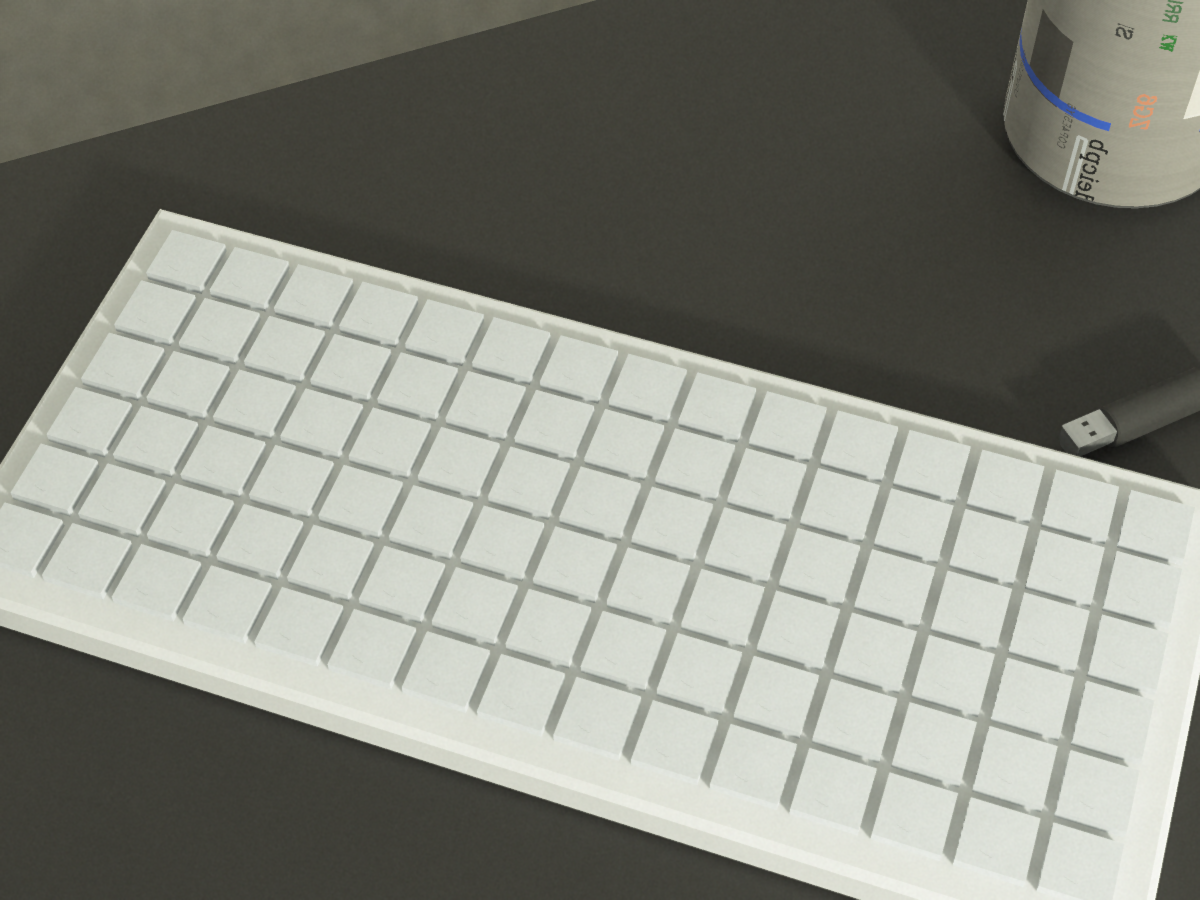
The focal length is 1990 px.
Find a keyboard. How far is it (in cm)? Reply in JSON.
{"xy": [615, 574], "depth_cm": 49.0}
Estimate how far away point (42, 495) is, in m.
0.500
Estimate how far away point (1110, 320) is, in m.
0.552
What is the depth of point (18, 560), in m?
0.490
